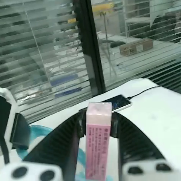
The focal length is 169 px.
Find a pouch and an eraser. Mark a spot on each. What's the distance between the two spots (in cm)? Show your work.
Pouch: pixel (37, 132), depth ≈ 20.4 cm
Eraser: pixel (98, 147), depth ≈ 13.3 cm
Difference across the image ≈ 7.5 cm
Depth difference = 20.4 - 13.3 = 7.1 cm
Straight-line distance = sqrt(difference across the image^2 + depth difference^2) = sqrt(7.5^2 + 7.1^2) = 10.3 cm
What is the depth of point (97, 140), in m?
0.131
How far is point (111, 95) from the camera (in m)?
0.652
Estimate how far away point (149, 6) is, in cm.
70.1
